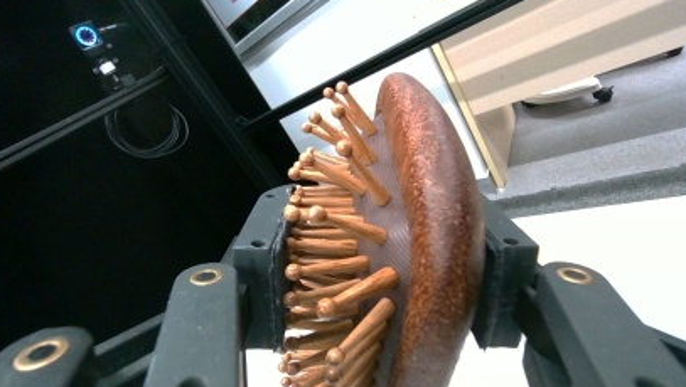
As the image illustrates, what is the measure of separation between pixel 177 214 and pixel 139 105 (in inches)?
16.20

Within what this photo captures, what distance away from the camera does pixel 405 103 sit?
9.0cm

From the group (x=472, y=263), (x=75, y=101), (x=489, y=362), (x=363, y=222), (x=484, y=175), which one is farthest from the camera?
(x=484, y=175)

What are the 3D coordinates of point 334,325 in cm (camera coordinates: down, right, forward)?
(3.2, -0.2, 9.0)

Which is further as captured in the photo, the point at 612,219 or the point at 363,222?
the point at 612,219

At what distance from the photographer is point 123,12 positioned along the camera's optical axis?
1224 mm

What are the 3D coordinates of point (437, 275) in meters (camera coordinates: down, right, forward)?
(0.015, 0.017, 0.067)

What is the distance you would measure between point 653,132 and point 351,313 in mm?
1548

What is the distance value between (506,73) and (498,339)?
1272 millimetres

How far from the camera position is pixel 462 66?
1.216 meters

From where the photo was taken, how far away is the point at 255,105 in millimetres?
1330

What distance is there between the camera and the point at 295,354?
0.295 feet

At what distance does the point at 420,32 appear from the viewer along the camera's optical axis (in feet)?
2.955

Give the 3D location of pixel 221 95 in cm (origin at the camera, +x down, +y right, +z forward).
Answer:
(-36.5, -44.8, 134.4)

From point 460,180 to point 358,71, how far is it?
1.001 meters

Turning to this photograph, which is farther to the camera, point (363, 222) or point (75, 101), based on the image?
point (75, 101)

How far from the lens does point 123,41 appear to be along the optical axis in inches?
47.53

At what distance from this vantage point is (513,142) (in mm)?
1620

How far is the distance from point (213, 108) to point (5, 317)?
2.791 feet

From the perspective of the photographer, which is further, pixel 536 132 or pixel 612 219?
pixel 536 132

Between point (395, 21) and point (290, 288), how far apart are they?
1.240 metres

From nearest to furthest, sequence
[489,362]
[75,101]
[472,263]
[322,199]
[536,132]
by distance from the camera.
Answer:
[472,263] → [322,199] → [489,362] → [75,101] → [536,132]

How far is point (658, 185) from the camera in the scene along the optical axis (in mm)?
1049
